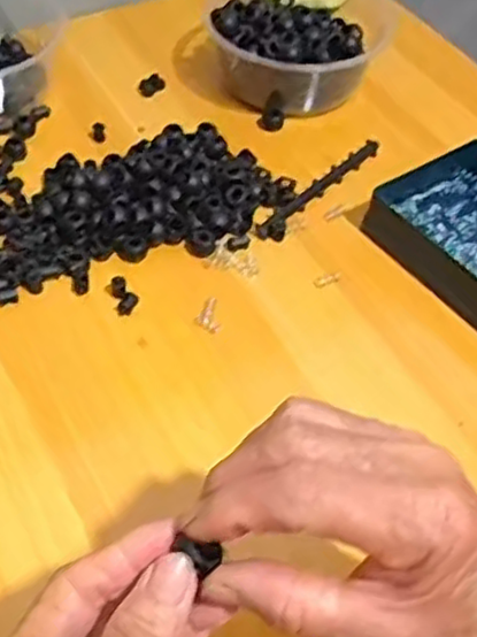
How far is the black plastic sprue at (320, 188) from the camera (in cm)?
54.1
